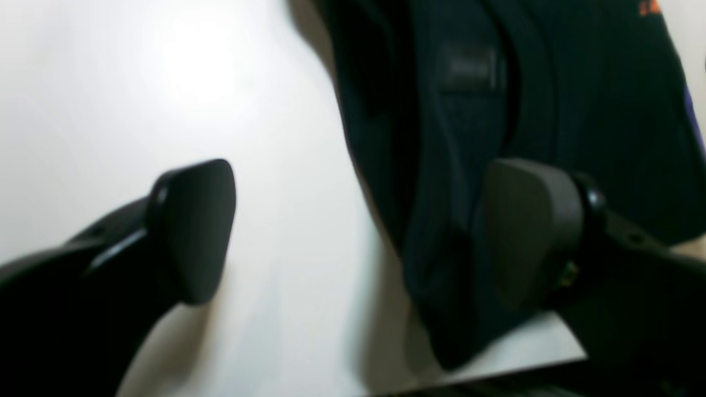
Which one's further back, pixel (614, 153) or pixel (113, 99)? pixel (614, 153)
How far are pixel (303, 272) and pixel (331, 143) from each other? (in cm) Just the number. 6
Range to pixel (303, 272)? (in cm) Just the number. 16
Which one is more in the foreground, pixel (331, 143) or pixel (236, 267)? pixel (236, 267)
